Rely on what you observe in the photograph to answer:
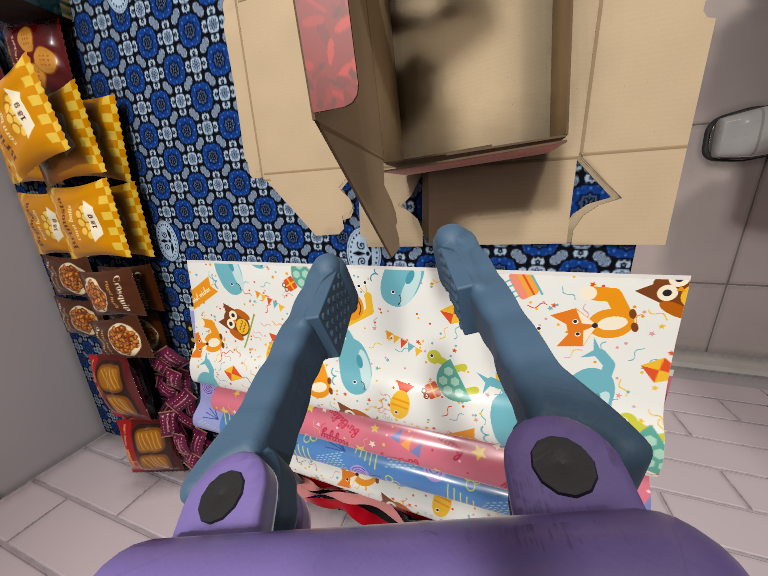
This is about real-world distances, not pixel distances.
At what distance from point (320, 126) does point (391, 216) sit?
0.095m

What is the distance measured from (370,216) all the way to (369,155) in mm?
50

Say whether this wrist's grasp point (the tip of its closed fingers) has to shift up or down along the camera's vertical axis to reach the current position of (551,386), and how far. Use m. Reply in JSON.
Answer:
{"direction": "down", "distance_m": 0.029}

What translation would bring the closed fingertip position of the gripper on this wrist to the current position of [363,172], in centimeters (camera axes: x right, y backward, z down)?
(-1.5, -2.5, -5.3)

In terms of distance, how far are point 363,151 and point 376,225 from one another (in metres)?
0.044

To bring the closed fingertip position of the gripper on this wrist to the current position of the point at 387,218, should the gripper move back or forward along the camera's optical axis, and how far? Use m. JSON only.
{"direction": "forward", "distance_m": 0.056}

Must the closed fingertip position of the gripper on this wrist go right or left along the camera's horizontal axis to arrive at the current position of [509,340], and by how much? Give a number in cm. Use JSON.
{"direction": "right", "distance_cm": 2.7}

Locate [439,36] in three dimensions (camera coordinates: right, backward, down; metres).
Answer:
(0.046, -0.247, -0.206)

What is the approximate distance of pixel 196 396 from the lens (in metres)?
0.507

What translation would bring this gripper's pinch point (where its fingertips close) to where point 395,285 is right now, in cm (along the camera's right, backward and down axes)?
(0.8, -19.3, 0.6)

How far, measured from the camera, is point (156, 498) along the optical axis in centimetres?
50.5

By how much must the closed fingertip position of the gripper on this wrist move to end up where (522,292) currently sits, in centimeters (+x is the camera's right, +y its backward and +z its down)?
(12.8, -15.2, 1.3)

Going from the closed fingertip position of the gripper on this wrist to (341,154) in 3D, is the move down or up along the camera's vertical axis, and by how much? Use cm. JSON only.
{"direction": "up", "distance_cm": 5.0}

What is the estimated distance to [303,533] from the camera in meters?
0.043

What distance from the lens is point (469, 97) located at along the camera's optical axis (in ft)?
0.829

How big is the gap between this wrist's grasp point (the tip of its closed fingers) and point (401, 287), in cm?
19.2

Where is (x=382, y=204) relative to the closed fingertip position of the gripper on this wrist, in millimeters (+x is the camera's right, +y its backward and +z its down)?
(-5, -51, -43)

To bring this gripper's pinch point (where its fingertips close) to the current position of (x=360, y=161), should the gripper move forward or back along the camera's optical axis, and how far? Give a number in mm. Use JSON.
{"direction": "forward", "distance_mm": 24}

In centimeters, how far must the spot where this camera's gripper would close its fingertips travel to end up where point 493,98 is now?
20.4

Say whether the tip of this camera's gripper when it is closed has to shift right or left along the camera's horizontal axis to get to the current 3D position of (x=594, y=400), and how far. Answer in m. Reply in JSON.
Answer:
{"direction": "right", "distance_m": 0.036}
